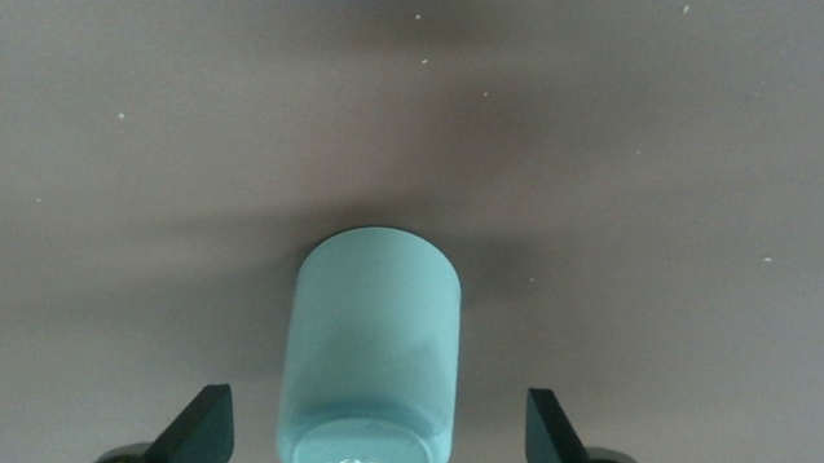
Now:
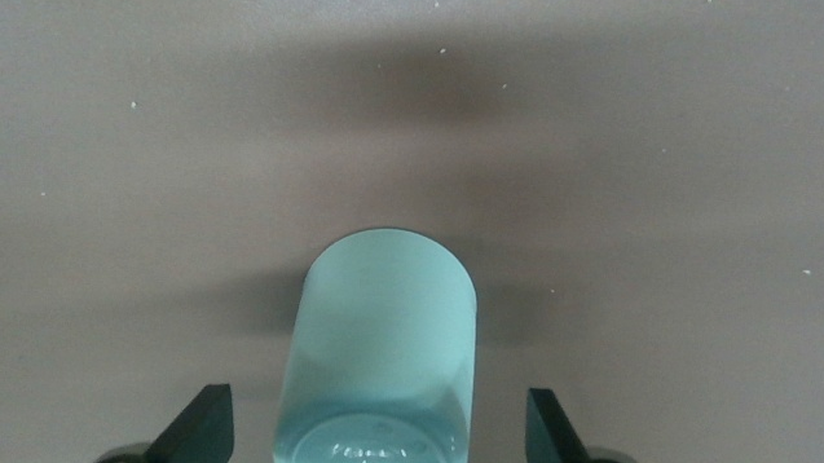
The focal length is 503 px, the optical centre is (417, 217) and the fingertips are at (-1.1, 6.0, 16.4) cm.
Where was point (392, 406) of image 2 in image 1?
[381, 409]
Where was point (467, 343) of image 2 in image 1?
[451, 340]
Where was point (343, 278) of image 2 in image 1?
[333, 282]
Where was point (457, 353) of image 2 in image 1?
[441, 352]
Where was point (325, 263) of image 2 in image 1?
[315, 264]
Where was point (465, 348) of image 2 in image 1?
[449, 346]
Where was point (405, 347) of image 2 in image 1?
[392, 351]
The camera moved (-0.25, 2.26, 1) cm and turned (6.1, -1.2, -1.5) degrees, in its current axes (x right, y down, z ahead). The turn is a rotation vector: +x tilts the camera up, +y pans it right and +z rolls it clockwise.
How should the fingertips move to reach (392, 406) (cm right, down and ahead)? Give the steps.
In image 1: (381, 409)
Lens distortion: small
With the camera's turn undone = (381, 409) rotated by (-6.1, 1.2, 1.5) degrees = (384, 472)
Shift in y = 472 - 406 = 66 px
Pixels from centre = 472 - 217 = 255 px
Depth = (focal length · move down - pixels from centre · move ahead) / shift = (503 · 2.26 - 255 · 1) / 66 = (1136.78 - 255) / 66 = 881.78 / 66 = 13.4 cm
Right of the camera = (x - centre x) · depth / focal length = (392 - 417) · 13.4 / 503 = -0.7 cm
Down from the camera = (y - centre y) · depth / focal length = (406 - 217) · 13.4 / 503 = 5.0 cm
From the fingertips = (right, down, depth) - fingertips = (-0.7, 5.0, 13.4) - (-1.1, 6.0, 16.4) = (0.4, -1.0, -3.0) cm
Would closing now pinch that exact spot? maybe
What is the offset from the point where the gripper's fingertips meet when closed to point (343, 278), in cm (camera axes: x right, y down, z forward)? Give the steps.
In image 1: (333, 282)
Lens distortion: small
With the camera's turn undone = (333, 282) rotated by (-6.1, 1.2, 1.5) degrees = (340, 335)
Shift in y = 335 - 278 = 57 px
Pixels from centre = 335 - 217 = 118 px
Depth = (focal length · move down - pixels from centre · move ahead) / shift = (503 · 2.26 - 118 · 1) / 57 = (1136.78 - 118) / 57 = 1018.78 / 57 = 17.9 cm
Right of the camera = (x - centre x) · depth / focal length = (343 - 417) · 17.9 / 503 = -2.6 cm
Down from the camera = (y - centre y) · depth / focal length = (278 - 217) · 17.9 / 503 = 2.2 cm
From the fingertips = (right, down, depth) - fingertips = (-2.6, 2.2, 17.9) - (-1.1, 6.0, 16.4) = (-1.5, -3.8, 1.5) cm
Would closing now pinch that exact spot? no
